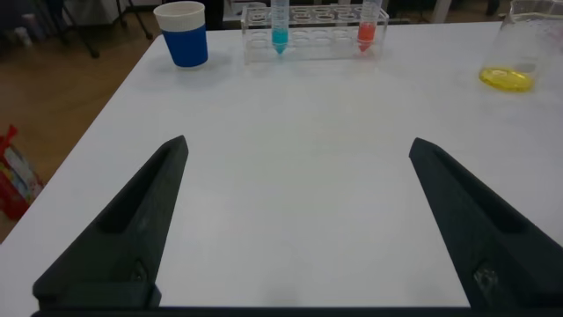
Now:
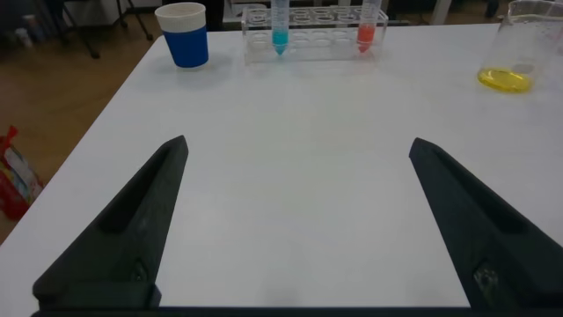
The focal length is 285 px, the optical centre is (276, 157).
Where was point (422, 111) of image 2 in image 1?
[423, 110]
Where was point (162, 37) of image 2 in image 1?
[161, 36]
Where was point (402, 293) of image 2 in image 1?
[403, 295]
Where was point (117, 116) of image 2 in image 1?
[116, 116]
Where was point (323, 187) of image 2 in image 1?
[323, 187]
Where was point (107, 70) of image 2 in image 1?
[107, 70]
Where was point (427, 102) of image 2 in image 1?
[428, 101]
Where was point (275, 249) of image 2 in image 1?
[275, 250]
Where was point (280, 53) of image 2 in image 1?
[280, 52]
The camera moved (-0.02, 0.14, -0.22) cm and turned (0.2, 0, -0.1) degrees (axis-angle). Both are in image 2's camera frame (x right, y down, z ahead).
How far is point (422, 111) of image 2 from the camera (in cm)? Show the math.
Match in image 1: (423, 110)
Lens distortion: small
Without the rotation = (423, 110) rotated by (-0.2, 0, 0.1) degrees = (423, 111)
Disparity in x = 423 - 422 = 1 px, too small to triangulate
Depth by eye ≈ 38.7 cm
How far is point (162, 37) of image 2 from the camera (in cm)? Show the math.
Match in image 1: (161, 36)
Lens distortion: small
Without the rotation = (161, 36) rotated by (-0.2, 0, 0.1) degrees = (161, 37)
Disparity in x = 161 - 162 = -1 px, too small to triangulate
Depth by eye ≈ 59.1 cm
